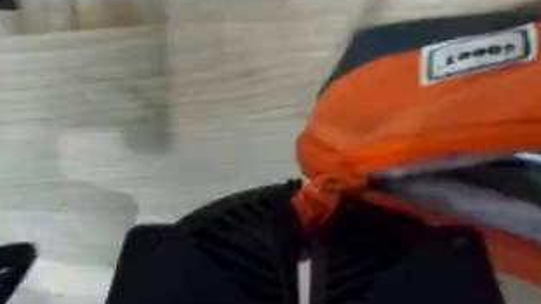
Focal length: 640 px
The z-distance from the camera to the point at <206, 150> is 29.7 centimetres.
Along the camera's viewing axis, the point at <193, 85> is 29.2 centimetres out.
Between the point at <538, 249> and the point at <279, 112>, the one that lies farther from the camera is the point at <279, 112>.
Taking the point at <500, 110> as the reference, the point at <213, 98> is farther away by 10.1 centimetres.
